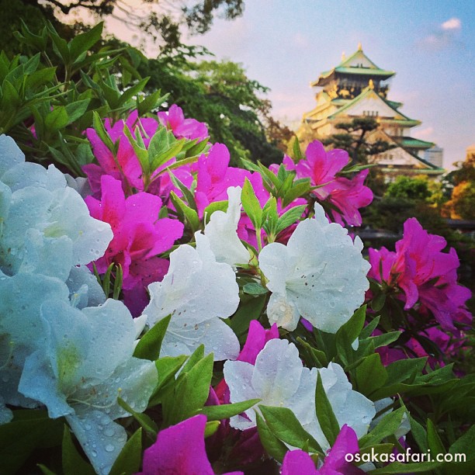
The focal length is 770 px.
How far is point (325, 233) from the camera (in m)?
0.44
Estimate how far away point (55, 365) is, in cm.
41.5
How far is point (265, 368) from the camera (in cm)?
43.0
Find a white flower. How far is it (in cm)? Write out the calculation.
Pixel: (90, 374)
Endpoints: (76, 309), (109, 470)
Span in the image = √((109 − 76)² + (470 − 309)²) = 164 px
True span ≈ 8.9 cm
Distance = focal length × true span ÷ span in the image = 770 × 8.9 ÷ 164 = 41.8 cm
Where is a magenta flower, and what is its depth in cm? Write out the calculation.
Pixel: (133, 237)
Endpoints: (110, 176), (146, 303)
Span in the image = √((146 − 110)² + (303 − 176)²) = 132 px
True span ≈ 7.7 cm
Distance = focal length × true span ÷ span in the image = 770 × 7.7 ÷ 132 = 44.9 cm
